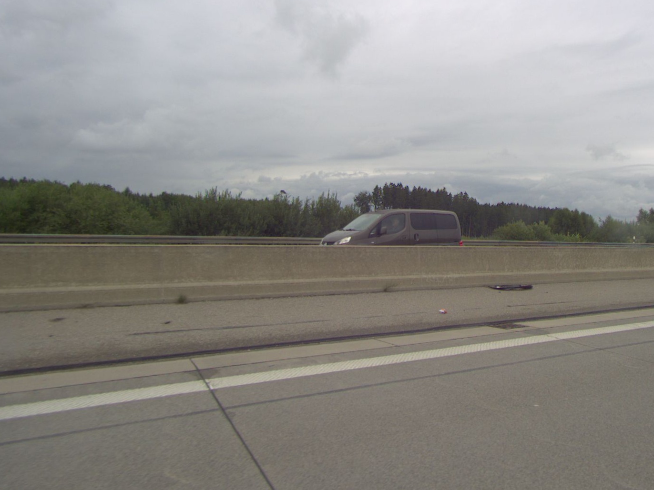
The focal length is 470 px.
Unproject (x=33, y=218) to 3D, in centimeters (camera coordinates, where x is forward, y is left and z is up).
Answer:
(4170, 2396, 210)

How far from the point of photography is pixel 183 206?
1815 inches

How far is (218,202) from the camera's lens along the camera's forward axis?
4926 centimetres

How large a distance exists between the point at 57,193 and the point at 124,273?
41.3 metres

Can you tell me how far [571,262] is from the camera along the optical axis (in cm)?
1205

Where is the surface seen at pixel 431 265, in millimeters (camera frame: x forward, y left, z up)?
(10116, -2301, -448)

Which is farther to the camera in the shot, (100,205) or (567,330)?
(100,205)

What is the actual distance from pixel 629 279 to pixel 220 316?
1109 cm

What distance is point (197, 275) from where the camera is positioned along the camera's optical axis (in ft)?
26.4

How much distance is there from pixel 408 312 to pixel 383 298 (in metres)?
0.81

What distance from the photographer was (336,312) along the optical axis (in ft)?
25.3

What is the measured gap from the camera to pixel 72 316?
6840mm

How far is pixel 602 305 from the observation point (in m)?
9.30

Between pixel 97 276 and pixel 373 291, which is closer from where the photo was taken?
pixel 97 276

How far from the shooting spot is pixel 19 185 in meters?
43.9

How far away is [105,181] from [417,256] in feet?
145

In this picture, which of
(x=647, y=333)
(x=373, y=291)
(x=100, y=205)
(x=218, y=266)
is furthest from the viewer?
(x=100, y=205)

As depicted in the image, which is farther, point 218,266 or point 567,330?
point 218,266

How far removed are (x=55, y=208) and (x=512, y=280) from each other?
40.2 metres

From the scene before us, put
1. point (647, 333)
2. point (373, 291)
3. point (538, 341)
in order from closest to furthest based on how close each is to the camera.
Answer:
point (538, 341)
point (647, 333)
point (373, 291)

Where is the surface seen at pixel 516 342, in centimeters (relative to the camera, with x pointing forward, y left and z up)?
(612, -255, -127)

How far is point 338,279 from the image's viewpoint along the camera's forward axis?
9.08m

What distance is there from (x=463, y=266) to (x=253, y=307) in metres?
5.06
